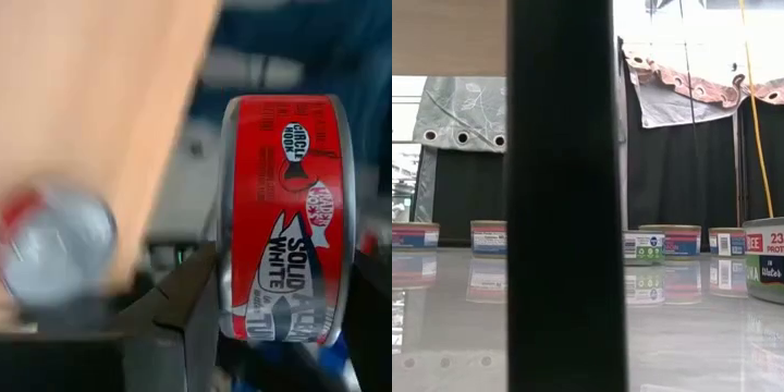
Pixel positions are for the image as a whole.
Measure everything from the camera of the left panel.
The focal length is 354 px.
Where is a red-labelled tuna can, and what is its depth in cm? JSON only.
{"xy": [288, 217], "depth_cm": 8.5}
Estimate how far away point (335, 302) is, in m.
0.088
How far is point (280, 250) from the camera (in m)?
0.085
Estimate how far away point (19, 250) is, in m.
0.218
